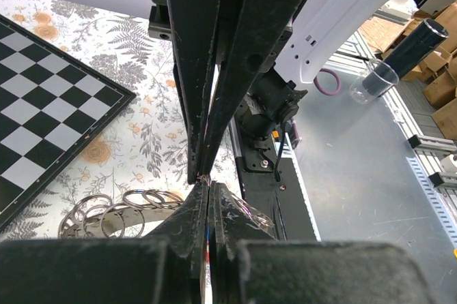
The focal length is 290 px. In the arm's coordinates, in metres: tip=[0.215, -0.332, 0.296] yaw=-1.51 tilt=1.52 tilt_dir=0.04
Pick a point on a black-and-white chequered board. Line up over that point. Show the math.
Black-and-white chequered board: pixel (20, 104)
Going straight down, the gripper lands at: (144, 295)
Error right in the picture ≈ -0.217 m
Error up in the picture ≈ 0.239 m
Picture right, in the arm's axes = (cos(yaw), sin(yaw)) = (cos(-1.51), sin(-1.51)) = (0.061, -0.998)
Picture up, in the arm's axes = (-sin(yaw), cos(yaw)) = (0.998, 0.061)
Move = error right × picture right + error up × picture up = -0.217 × (0.061, -0.998) + 0.239 × (0.998, 0.061) = (0.225, 0.231) m
Target = tip + move = (0.215, -0.332) + (0.225, 0.231) = (0.440, -0.101) m
Length of the move = √(0.225² + 0.231²) = 0.322 m
Already lined up (within 0.02 m)? 0.322 ≥ 0.02, so no
